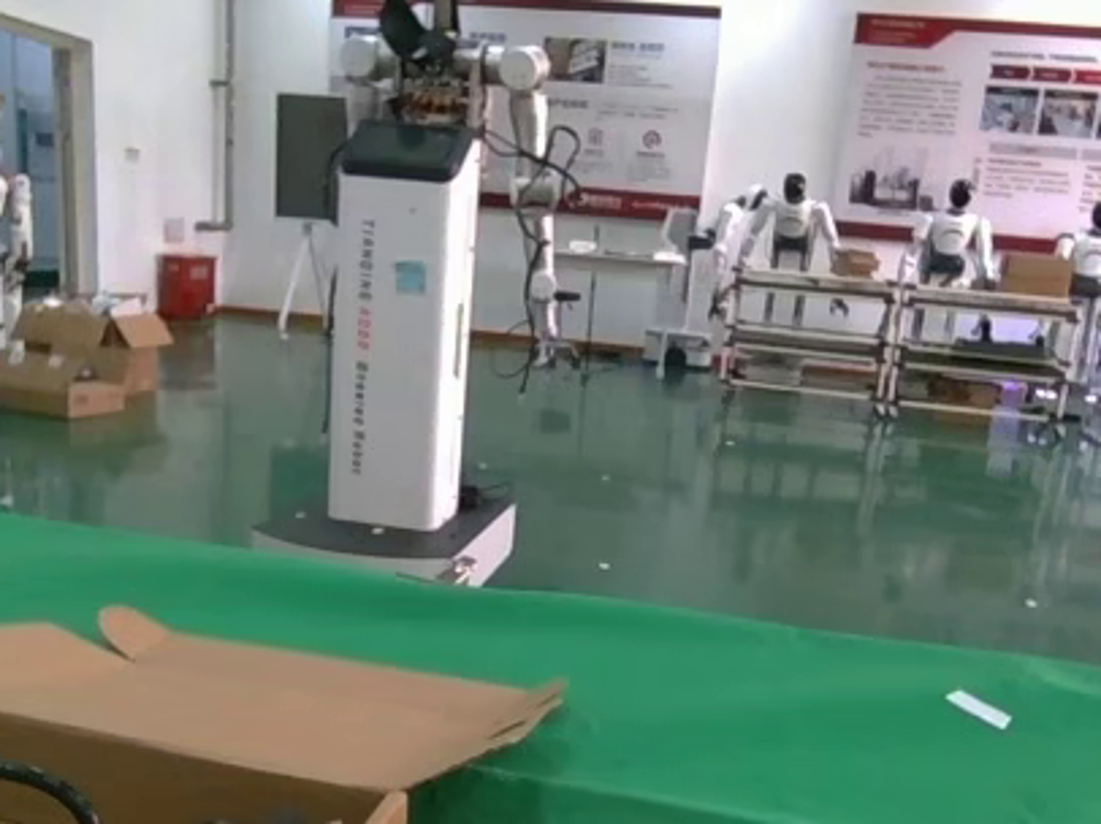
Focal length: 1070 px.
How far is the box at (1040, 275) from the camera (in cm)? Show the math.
Real size: about 32.8 cm
Endpoints: (1005, 271), (1070, 279)
Apparent size = sqrt((1070 - 1005)^2 + (279 - 271)^2) = 65 px
Distance from the camera = focal length * real size / apparent size = 1070 * 32.8 / 65 = 539.9 cm
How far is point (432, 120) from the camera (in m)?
2.58
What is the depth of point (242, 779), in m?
0.45
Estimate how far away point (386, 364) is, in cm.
254.4
